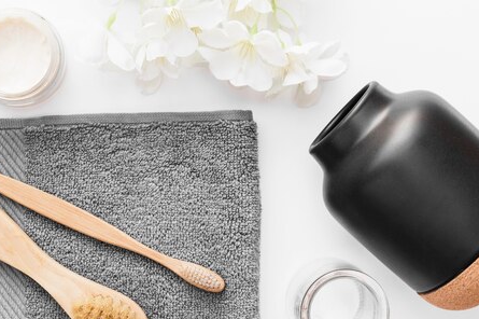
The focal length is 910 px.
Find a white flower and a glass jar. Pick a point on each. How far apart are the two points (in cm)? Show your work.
White flower: pixel (242, 55), depth ≈ 57.6 cm
Glass jar: pixel (338, 307), depth ≈ 59.3 cm
Offset across the image ≈ 17.3 cm
Depth offset = 59.3 - 57.6 = 1.7 cm
Straight-line distance = √(offset across the image² + depth offset²) = √(17.3² + 1.7²) = 17.4 cm
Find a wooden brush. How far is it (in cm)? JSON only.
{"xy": [93, 227], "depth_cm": 60.8}
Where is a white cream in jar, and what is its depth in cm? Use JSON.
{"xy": [15, 57], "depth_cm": 60.4}
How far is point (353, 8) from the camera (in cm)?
61.4
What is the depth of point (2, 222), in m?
0.606
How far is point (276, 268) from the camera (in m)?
0.617
